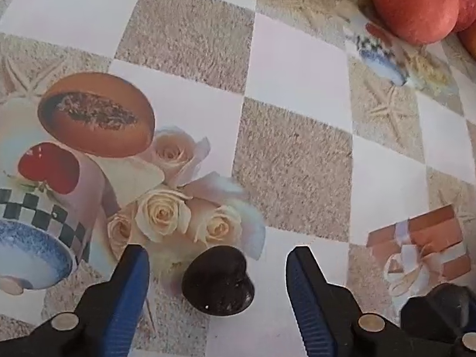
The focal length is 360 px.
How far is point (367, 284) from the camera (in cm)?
16.4
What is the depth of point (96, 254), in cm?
13.2
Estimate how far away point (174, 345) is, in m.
0.128
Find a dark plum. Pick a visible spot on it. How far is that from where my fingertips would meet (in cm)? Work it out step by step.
Where the fingertips would meet: pixel (213, 253), depth ≈ 13.1 cm
Dark plum: pixel (218, 281), depth ≈ 12.4 cm
Ahead = object depth - fingertip depth = 12.4 - 13.1 = -0.7 cm
Right of the fingertips ≈ 0.2 cm
Down from the fingertips ≈ 0.9 cm
Straight-line distance = √(ahead² + right² + down²) = √((-0.7)² + 0.2² + 0.9²) = 1.2 cm
